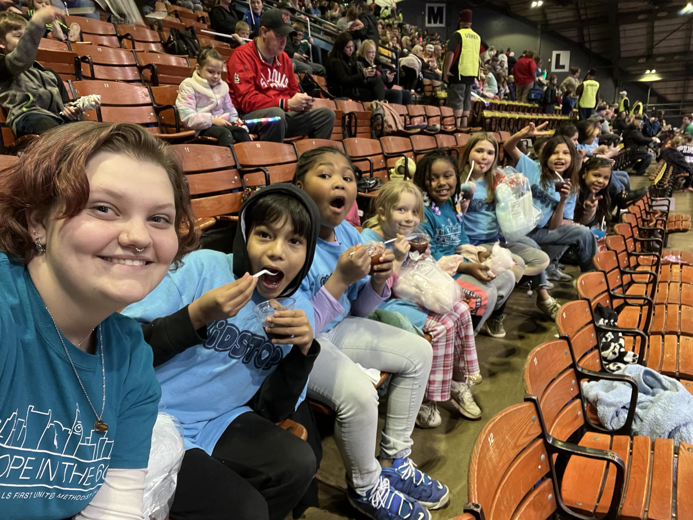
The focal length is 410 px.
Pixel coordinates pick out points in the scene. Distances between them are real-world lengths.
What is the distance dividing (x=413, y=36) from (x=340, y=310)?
12.8m

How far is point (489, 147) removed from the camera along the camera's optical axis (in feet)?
9.70

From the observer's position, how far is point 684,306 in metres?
2.66

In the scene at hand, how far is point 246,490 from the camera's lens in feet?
3.43

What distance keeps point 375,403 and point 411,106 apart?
6191mm

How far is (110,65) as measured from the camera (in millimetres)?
4262

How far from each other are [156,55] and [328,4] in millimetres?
7208

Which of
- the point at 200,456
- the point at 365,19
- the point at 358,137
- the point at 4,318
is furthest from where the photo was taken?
the point at 365,19

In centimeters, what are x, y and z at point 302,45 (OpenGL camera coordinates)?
(-77, 375, -724)

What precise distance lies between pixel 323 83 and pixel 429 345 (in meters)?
5.59

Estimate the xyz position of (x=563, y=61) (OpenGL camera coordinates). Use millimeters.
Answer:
(10328, 9458, -19766)

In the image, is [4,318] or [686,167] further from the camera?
[686,167]

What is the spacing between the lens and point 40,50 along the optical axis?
363 centimetres

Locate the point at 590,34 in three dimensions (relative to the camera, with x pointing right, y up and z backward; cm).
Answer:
(1186, 1094, -2012)

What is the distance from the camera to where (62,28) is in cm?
438

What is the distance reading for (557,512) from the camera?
1.32 m

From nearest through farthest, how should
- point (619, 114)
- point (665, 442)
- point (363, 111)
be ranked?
1. point (665, 442)
2. point (363, 111)
3. point (619, 114)

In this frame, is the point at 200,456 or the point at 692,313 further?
the point at 692,313

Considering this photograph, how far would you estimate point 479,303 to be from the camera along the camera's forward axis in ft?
7.74

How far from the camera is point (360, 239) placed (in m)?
2.04

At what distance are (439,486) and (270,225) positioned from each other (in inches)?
50.2

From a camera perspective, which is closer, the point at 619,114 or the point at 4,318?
the point at 4,318

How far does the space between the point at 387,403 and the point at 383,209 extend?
0.96 metres
